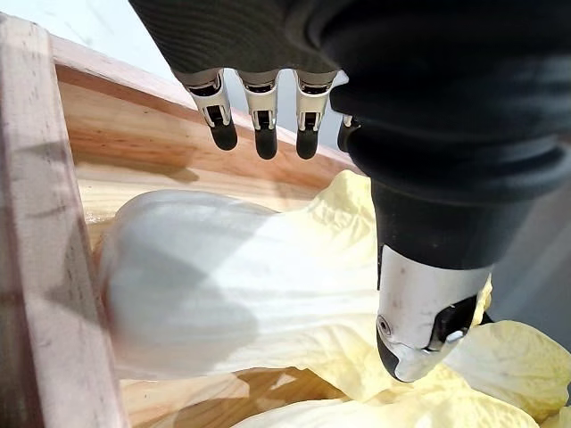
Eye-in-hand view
How far apart are the spot at <402, 320> and the spot at <434, 295> in real space, point to point, in metres? Just the number. -> 0.016
How far is the spot at <44, 335> from the spot at <459, 243>, in metres? Just the number. -> 0.113
Between the spot at <14, 272> and the spot at <242, 316>, which is at greater depth? -> spot at <242, 316>
Hey, which is nearer the camera, the spot at <402, 320> or the spot at <272, 33>? -> spot at <272, 33>
I want to know how far the spot at <434, 295> is from the camera. I need it in metres. Just the number. -> 0.080
If I'm looking through this camera, how far away is the spot at <459, 243>, in metres? Just the number. -> 0.068
